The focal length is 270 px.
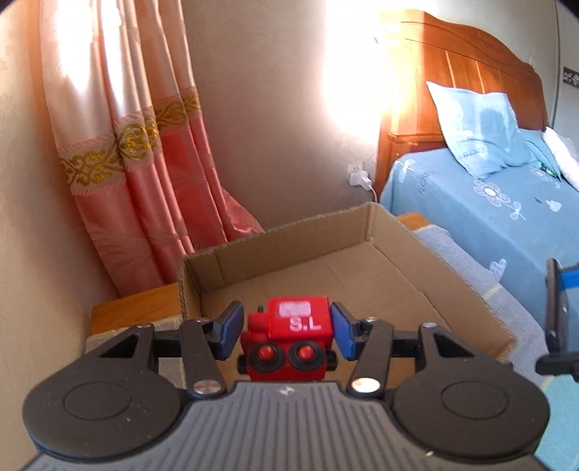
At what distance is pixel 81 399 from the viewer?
43 mm

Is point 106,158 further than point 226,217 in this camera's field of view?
No

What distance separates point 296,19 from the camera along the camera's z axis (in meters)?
0.695

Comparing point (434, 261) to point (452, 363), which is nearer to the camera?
point (452, 363)

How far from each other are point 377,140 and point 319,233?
0.846 meters

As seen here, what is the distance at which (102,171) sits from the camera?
0.942 feet

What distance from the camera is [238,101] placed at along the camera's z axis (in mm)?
812

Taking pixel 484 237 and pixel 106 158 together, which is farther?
pixel 484 237

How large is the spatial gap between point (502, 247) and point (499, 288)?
38.1 centimetres

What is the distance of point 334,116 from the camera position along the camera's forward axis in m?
0.967

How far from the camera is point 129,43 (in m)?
0.238

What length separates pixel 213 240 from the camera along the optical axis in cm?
67.0

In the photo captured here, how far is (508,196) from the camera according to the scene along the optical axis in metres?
0.687

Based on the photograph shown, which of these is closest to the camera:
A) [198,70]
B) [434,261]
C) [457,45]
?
[434,261]

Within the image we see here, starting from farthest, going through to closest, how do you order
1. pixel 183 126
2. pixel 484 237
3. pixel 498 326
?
pixel 484 237
pixel 183 126
pixel 498 326

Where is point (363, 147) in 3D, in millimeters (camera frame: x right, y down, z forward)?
(336, -419, 1094)

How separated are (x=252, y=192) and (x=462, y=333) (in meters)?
0.905

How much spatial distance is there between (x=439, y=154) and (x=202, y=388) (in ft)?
3.732

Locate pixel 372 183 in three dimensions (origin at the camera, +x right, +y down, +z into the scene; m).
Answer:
(0.379, -0.265, 1.121)

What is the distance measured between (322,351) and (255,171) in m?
0.931

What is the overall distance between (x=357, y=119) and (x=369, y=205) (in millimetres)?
832

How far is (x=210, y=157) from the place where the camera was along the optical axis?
0.615 m

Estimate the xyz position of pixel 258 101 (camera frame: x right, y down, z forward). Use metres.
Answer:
(-0.097, -0.489, 0.836)
